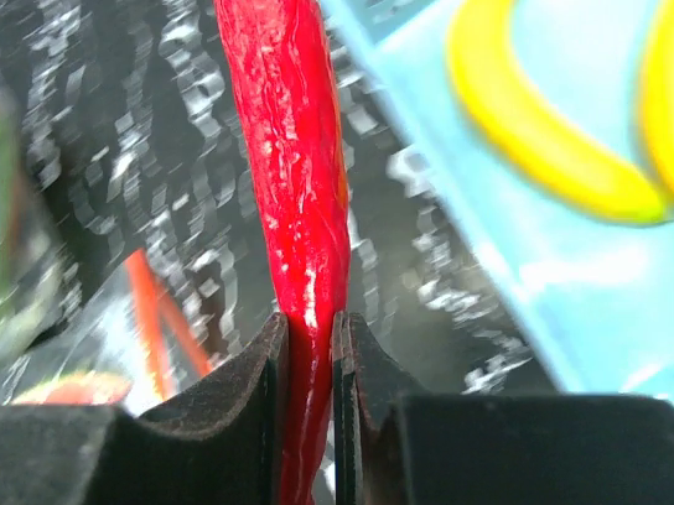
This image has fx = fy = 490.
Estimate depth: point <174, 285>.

35.5 centimetres

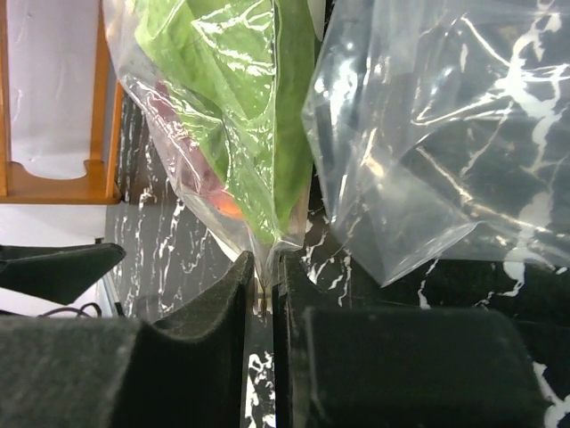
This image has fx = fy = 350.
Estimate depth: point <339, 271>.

17.5 centimetres

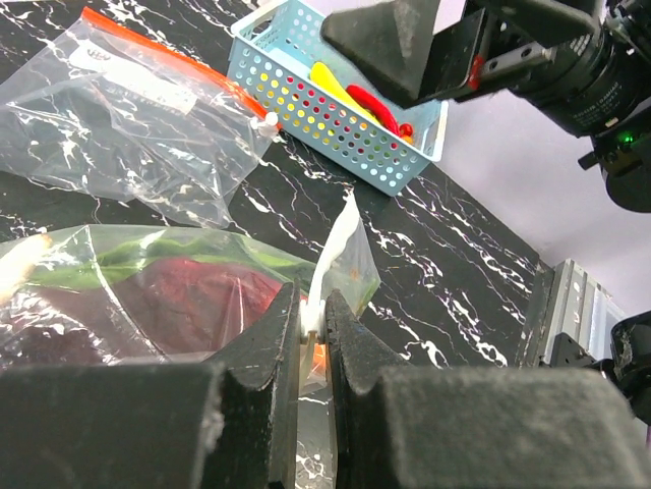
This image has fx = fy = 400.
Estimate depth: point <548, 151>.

61.3 centimetres

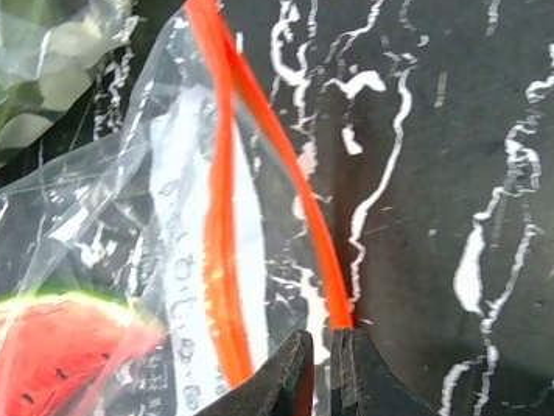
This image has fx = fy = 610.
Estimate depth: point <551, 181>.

17.4 centimetres

